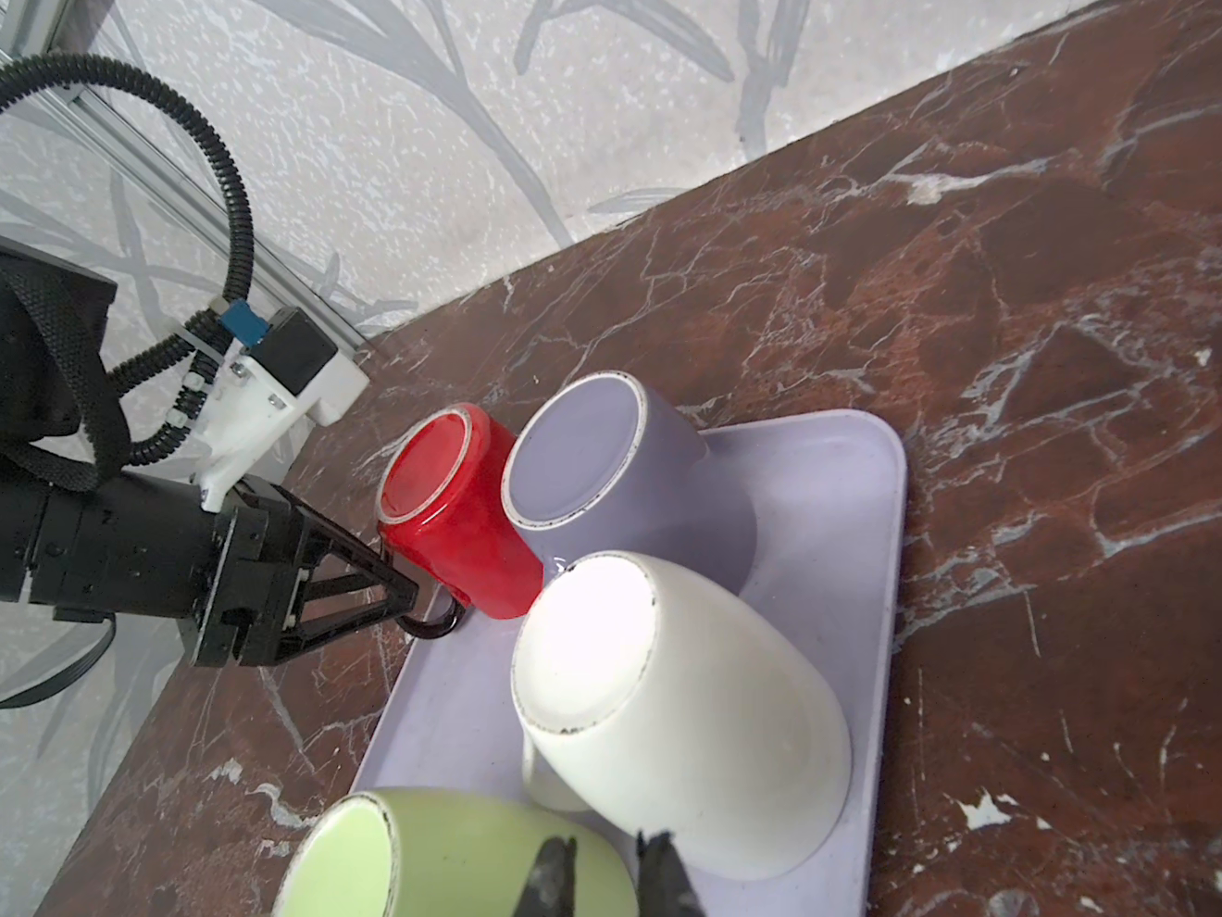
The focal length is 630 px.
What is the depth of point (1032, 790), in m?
0.184
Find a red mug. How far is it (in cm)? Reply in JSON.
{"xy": [444, 524], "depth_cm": 30.3}
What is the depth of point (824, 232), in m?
0.369
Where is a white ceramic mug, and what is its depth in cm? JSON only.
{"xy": [679, 714], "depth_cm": 15.9}
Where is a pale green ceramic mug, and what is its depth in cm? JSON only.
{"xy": [401, 887], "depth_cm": 16.9}
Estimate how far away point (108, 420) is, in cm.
23.6
